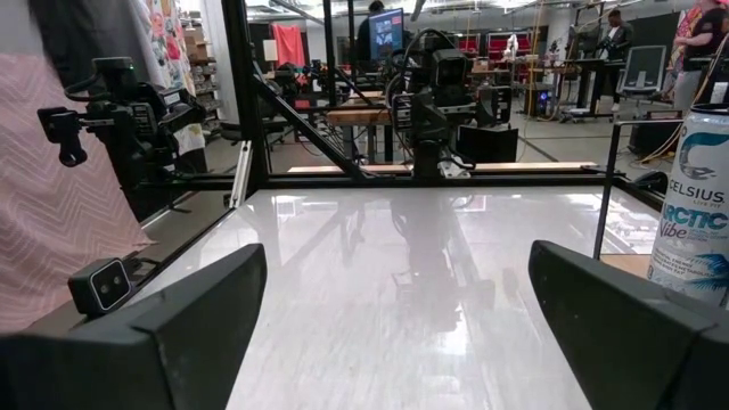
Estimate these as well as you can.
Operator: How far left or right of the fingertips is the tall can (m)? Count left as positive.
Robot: -0.246
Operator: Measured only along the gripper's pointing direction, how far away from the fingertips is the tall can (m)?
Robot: 0.160
